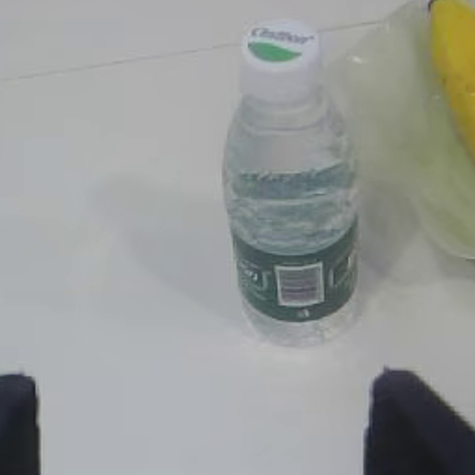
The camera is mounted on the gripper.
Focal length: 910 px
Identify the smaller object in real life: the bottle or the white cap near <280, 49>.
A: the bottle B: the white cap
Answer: B
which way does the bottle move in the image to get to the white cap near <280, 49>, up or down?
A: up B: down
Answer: A
